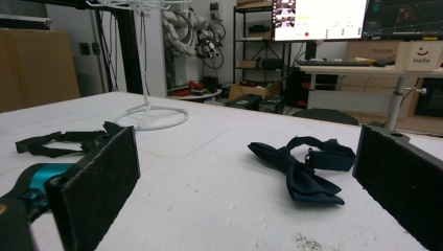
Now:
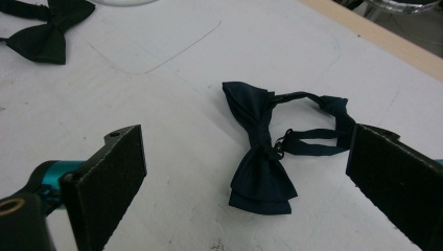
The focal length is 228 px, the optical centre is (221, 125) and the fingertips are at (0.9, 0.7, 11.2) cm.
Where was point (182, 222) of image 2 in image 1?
[259, 229]
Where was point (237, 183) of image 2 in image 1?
[292, 187]
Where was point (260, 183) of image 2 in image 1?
[308, 183]
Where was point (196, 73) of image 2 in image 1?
[224, 150]
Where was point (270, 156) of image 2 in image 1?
[305, 166]
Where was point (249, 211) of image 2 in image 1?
[311, 208]
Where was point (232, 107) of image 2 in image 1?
[260, 154]
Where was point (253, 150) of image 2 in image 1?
[291, 168]
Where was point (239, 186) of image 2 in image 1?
[295, 186]
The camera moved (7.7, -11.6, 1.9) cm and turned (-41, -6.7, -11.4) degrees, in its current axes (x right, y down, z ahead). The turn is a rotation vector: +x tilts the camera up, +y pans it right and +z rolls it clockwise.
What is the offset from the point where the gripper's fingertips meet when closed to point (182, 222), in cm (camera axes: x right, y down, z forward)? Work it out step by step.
In image 1: (259, 229)
Lens distortion: small
With the camera's turn undone = (259, 229) rotated by (41, 6.7, 11.4) degrees = (280, 67)
Disparity in y = 67 - 222 = -155 px
Pixels from centre = 67 - 125 = -58 px
Depth = (focal length * move down - pixels from centre * move ahead) / disparity = (228 * (-11.6) - (-58) * 1.9) / (-155) = (-2644.8 - (-110.2)) / (-155) = -2534.6 / (-155) = 16.4 cm
Right of the camera = (x - centre x) * depth / focal length = (182 - 221) * 16.4 / 228 = -2.8 cm
Down from the camera = (y - centre y) * depth / focal length = (222 - 125) * 16.4 / 228 = 7.0 cm
Offset = (right, down, depth) - fingertips = (-2.8, 7.0, 16.4) - (0.9, 0.7, 11.2) = (-3.7, 6.3, 5.2) cm
Is that point where the fingertips would close? no
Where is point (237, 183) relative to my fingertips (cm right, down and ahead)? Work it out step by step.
In image 1: (292, 187)
Lens distortion: small
With the camera's turn undone = (292, 187) rotated by (41, 6.7, 11.4) degrees = (330, 33)
Disparity in y = 33 - 183 = -150 px
Pixels from centre = 33 - 125 = -92 px
Depth = (focal length * move down - pixels from centre * move ahead) / disparity = (228 * (-11.6) - (-92) * 1.9) / (-150) = (-2644.8 - (-174.8)) / (-150) = -2470 / (-150) = 16.5 cm
Right of the camera = (x - centre x) * depth / focal length = (237 - 221) * 16.5 / 228 = 1.2 cm
Down from the camera = (y - centre y) * depth / focal length = (183 - 125) * 16.5 / 228 = 4.2 cm
Offset = (right, down, depth) - fingertips = (1.2, 4.2, 16.5) - (0.9, 0.7, 11.2) = (0.3, 3.5, 5.3) cm
Is that point where the fingertips would close? no
